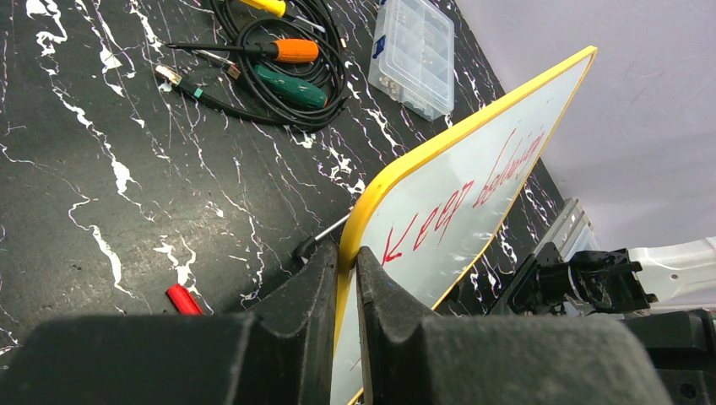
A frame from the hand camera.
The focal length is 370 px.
Input: If I wanted my jaws lined up with the orange-handled screwdriver at 291,51, how far would I slide sideways?
Output: Left by 7 cm.
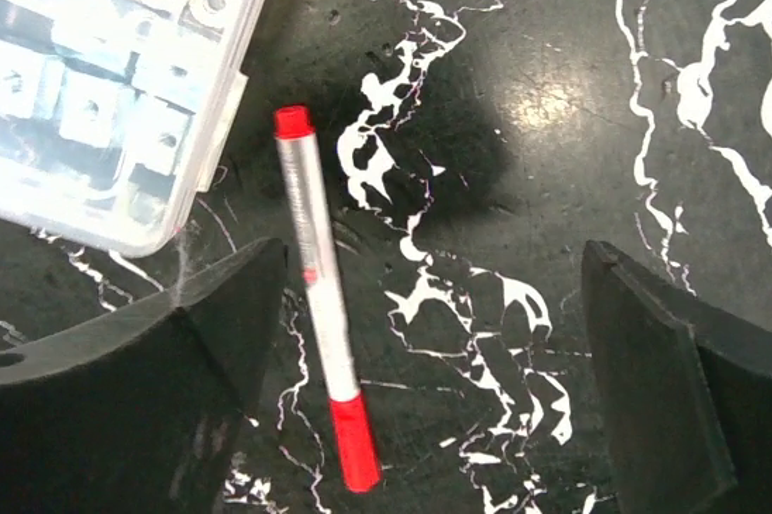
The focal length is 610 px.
Input: If I wanted my jaws lined up with the red-ended marker, how far would I slide sideways?
Output: Left by 4 cm.
